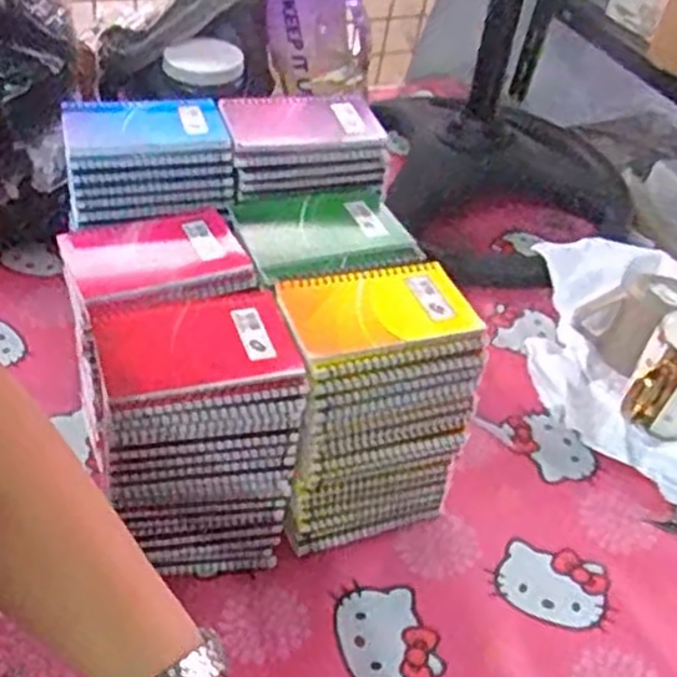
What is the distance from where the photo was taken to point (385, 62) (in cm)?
131.3

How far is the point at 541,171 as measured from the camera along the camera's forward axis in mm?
1081

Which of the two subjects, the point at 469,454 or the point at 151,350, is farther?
the point at 469,454

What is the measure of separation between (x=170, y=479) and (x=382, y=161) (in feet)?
1.050

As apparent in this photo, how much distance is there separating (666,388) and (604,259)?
0.209m

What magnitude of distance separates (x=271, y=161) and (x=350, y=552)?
0.319 metres

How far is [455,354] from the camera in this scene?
0.611 m

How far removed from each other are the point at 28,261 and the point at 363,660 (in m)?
0.539

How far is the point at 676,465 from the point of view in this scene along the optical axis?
80.2 centimetres

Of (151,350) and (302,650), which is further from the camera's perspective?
(302,650)

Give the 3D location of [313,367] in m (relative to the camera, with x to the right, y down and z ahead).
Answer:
(-0.018, 0.019, 0.572)

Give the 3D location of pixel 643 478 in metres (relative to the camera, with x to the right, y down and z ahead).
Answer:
(0.263, 0.121, 0.790)

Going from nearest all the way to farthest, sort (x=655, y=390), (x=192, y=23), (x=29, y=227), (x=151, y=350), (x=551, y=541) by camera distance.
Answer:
(x=151, y=350), (x=551, y=541), (x=655, y=390), (x=29, y=227), (x=192, y=23)

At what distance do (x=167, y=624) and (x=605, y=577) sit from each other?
0.433 m

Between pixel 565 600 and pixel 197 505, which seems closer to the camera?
pixel 197 505

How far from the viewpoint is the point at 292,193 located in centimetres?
71.4

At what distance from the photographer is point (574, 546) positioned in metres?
0.725

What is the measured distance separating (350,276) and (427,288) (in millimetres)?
57

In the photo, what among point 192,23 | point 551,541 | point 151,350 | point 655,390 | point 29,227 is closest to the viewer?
point 151,350

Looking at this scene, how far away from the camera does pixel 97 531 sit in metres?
0.388

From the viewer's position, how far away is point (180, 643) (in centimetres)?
38.8

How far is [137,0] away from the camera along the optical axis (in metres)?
1.072

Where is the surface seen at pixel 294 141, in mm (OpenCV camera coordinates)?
(-37, -163, 699)
